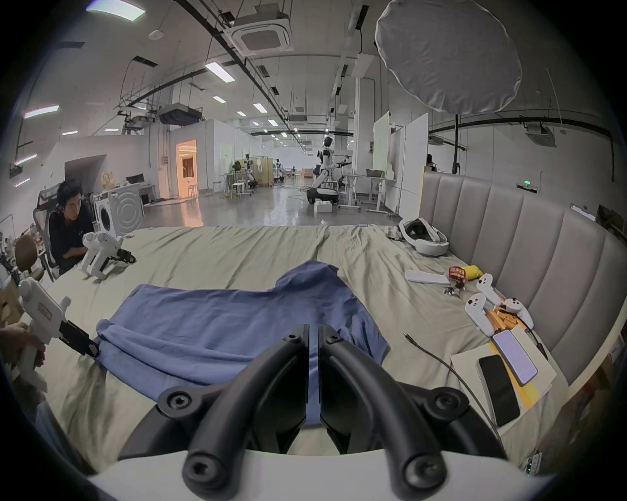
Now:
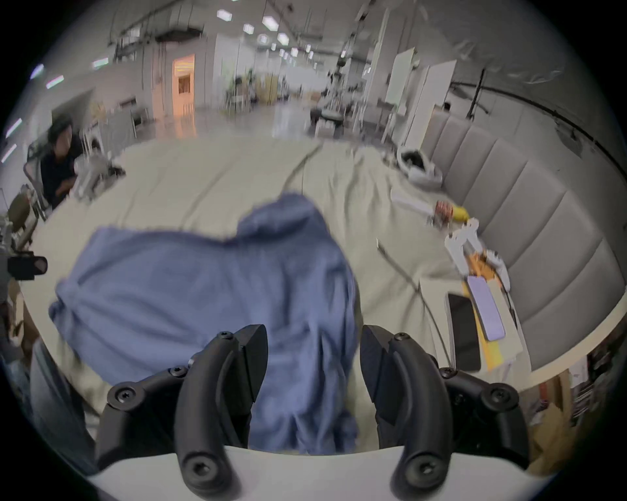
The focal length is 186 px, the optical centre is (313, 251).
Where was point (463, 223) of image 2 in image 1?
[477, 280]
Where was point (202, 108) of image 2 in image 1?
[205, 192]
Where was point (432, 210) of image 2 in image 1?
[446, 279]
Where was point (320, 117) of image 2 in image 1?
[317, 197]
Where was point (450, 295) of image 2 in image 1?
[480, 360]
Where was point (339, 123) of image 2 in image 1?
[335, 199]
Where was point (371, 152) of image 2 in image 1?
[375, 231]
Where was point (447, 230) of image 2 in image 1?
[465, 294]
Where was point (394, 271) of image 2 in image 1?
[427, 356]
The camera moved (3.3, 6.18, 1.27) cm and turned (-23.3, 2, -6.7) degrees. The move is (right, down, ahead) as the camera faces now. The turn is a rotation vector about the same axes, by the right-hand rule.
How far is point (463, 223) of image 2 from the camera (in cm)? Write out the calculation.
In image 1: (477, 280)
Lens distortion: too large to triangulate
Depth ≈ 49.6 cm
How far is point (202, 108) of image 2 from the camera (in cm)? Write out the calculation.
In image 1: (205, 192)
Lens distortion: too large to triangulate
Depth ≈ 434.2 cm
